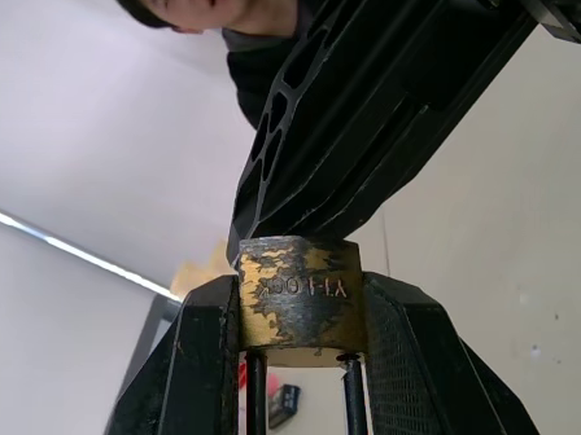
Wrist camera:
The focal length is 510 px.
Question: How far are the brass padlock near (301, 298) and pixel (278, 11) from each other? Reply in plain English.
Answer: About 0.85 metres, straight-line.

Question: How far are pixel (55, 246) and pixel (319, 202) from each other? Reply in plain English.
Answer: About 0.97 metres, straight-line.

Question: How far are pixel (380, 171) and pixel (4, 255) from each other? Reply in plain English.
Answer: About 0.96 metres, straight-line.

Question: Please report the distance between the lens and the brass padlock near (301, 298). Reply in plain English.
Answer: 0.09 metres from the camera.

